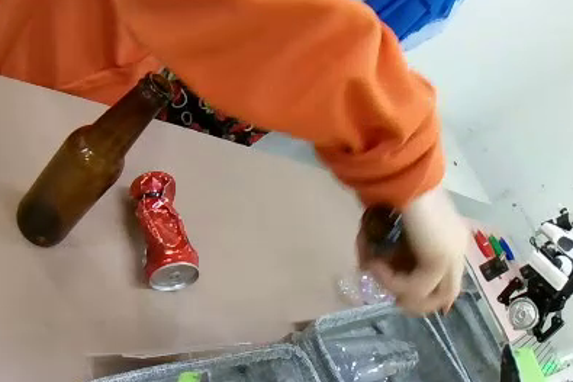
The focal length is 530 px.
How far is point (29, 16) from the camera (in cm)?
49.9
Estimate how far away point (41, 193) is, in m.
0.382
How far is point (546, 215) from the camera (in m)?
3.529
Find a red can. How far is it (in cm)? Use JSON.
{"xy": [164, 247], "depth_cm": 49.6}
